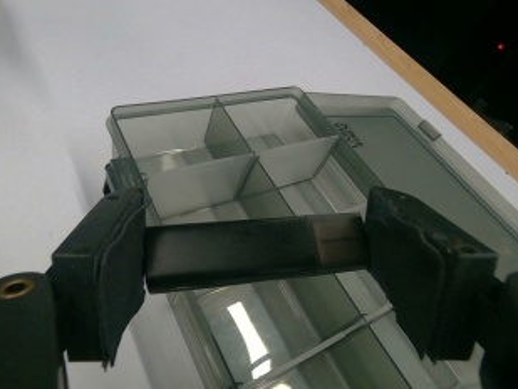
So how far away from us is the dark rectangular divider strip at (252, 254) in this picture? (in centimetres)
8.4 centimetres

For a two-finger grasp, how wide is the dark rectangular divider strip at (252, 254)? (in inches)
0.6 inches

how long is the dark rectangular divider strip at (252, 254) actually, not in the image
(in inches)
2.1 inches

